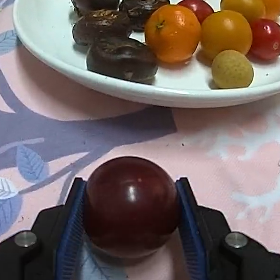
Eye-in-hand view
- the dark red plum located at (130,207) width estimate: 3.5 cm
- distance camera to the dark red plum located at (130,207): 9.3 cm
